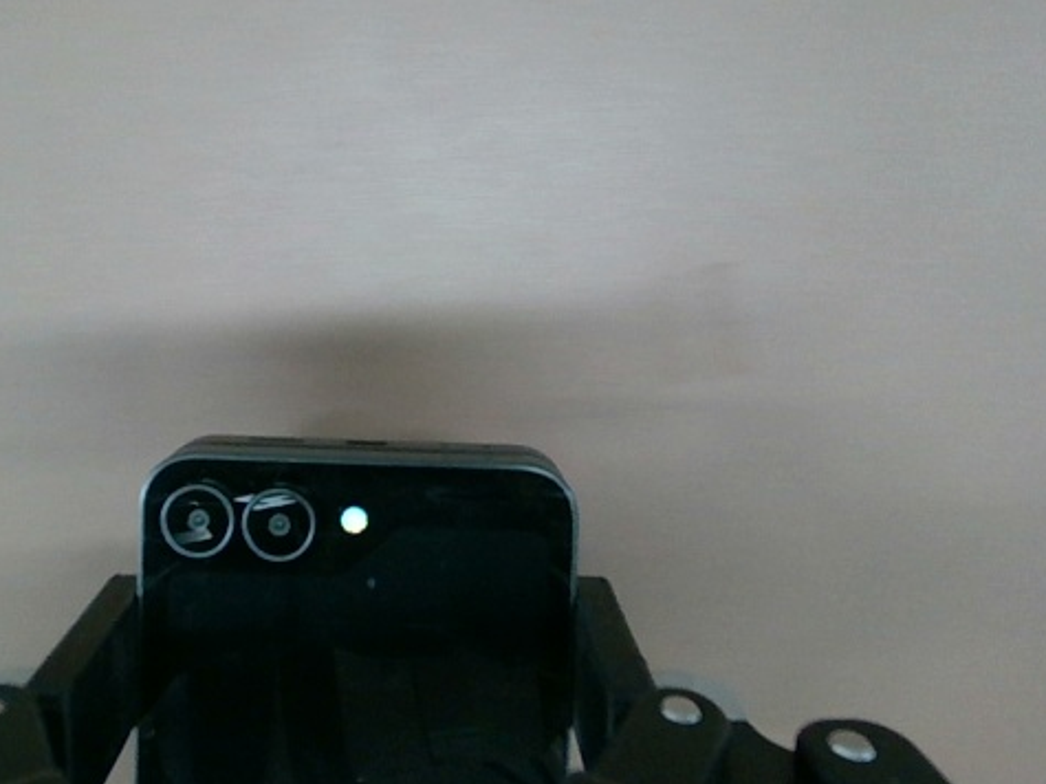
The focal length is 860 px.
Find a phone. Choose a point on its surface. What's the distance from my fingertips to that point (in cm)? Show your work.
Where the fingertips would meet: at (358, 609), depth ≈ 16.4 cm
Phone: at (357, 602), depth ≈ 13.4 cm
Ahead = object depth - fingertip depth = 13.4 - 16.4 = -3.0 cm
Right of the fingertips ≈ 0.2 cm
Down from the fingertips ≈ -1.3 cm
Total distance = √(ahead² + right² + down²) = √((-3.0)² + 0.2² + (-1.3)²) = 3.3 cm
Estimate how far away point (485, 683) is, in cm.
13.4
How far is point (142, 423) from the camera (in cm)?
21.9
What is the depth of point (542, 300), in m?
0.218
